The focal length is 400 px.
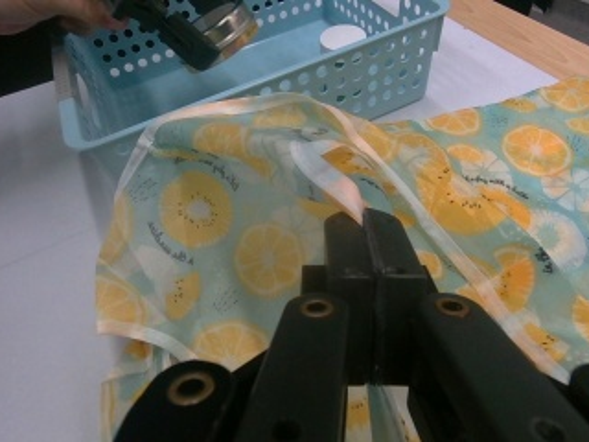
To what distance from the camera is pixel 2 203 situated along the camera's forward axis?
1.195 feet

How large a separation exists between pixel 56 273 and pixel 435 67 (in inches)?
14.89

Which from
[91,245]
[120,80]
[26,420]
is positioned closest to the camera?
[26,420]

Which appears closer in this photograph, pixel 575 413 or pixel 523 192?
pixel 575 413

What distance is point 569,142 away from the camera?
293mm

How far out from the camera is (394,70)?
0.319 m

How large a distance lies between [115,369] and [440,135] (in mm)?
286

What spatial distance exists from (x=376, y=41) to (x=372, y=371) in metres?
0.264

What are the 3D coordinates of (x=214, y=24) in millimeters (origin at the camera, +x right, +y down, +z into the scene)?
(-59, -145, 298)

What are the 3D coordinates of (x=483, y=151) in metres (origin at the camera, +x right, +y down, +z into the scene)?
(0.148, -0.054, 0.304)

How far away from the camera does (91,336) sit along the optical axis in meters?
0.270

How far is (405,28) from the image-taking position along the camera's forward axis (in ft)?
0.947

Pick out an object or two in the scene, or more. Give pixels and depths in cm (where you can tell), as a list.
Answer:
- orange-slice-patterned bag (485, 185)
- white tabletop (35, 277): 30.8 cm

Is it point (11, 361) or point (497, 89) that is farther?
point (497, 89)

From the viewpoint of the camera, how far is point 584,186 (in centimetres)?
26.9

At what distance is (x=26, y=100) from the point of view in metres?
0.462

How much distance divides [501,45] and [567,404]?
48.0 centimetres

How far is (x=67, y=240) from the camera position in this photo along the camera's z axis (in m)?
0.325
